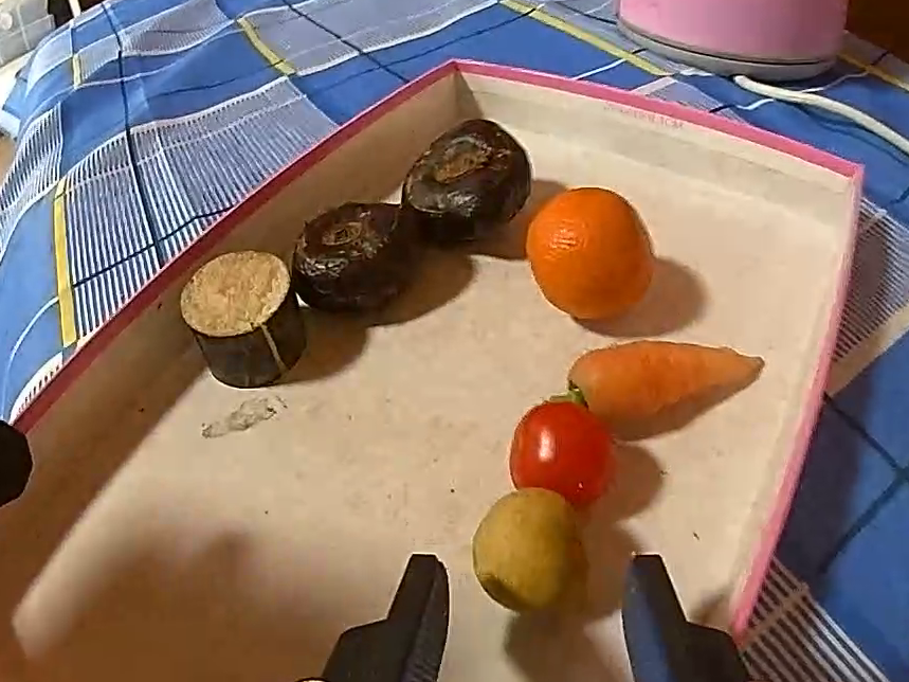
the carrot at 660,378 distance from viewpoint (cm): 16.4
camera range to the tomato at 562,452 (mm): 143
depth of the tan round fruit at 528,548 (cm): 12.7
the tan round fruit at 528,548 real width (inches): 0.9
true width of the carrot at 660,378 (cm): 1.9
